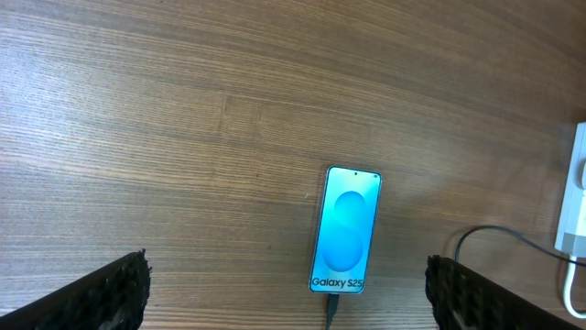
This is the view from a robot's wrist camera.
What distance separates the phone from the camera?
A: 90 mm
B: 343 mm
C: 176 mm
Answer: B
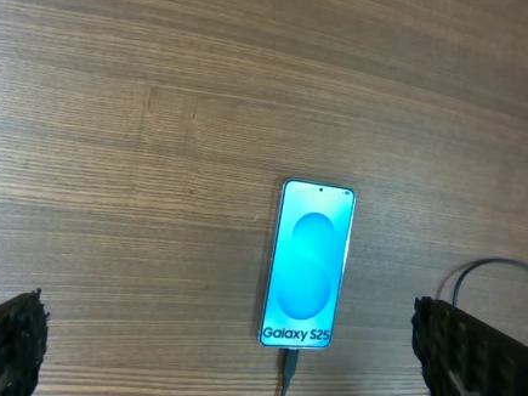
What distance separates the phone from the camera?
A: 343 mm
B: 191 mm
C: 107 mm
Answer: A
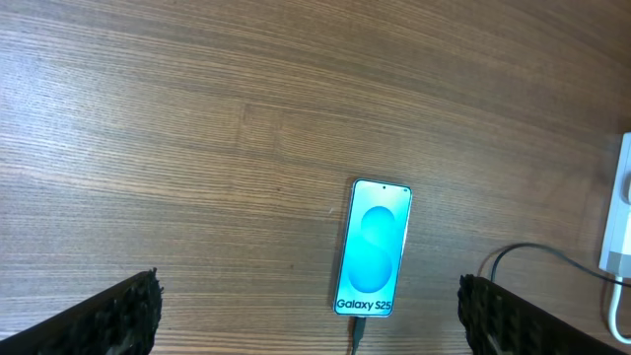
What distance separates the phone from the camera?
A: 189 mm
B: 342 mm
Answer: B
